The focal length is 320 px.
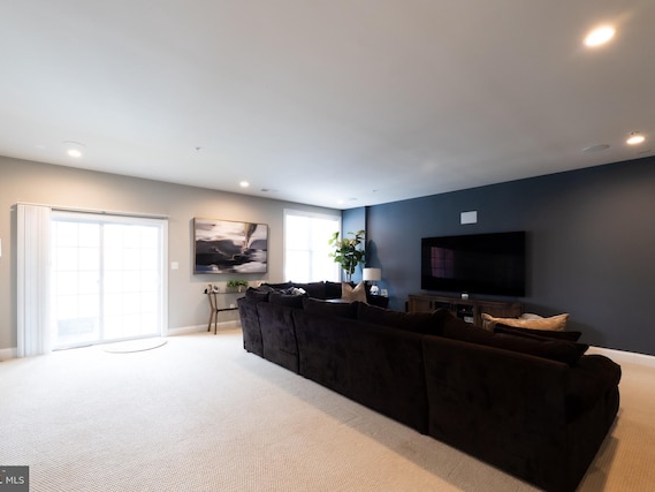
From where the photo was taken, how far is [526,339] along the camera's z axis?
6.86 feet

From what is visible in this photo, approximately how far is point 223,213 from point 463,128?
14.9ft

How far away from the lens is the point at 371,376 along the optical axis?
2.83 m

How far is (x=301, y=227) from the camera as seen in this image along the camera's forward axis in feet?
25.1

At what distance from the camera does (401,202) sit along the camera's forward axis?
7227mm

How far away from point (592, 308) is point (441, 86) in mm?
4168

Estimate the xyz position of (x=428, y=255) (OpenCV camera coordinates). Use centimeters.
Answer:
(201, 19, 654)

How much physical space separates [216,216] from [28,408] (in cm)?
398

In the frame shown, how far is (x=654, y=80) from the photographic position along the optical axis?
8.04 feet

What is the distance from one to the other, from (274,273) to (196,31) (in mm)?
5508

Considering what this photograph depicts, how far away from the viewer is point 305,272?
7.74m

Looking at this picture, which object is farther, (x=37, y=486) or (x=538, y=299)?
(x=538, y=299)

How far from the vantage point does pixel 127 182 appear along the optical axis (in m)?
5.20

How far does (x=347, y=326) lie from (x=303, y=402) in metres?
0.82

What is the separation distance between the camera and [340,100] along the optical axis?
9.10 ft

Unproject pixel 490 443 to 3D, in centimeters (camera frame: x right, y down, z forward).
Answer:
(104, 126, 210)

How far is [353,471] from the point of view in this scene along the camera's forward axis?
2.05 meters

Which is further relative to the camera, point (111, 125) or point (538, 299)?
point (538, 299)

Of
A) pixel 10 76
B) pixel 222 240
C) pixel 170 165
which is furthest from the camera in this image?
pixel 222 240

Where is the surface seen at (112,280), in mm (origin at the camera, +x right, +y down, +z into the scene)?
(-3476, 558, 5119)

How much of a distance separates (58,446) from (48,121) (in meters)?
2.93

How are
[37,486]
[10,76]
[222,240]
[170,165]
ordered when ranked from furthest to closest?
[222,240], [170,165], [10,76], [37,486]

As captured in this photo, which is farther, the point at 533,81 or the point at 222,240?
the point at 222,240
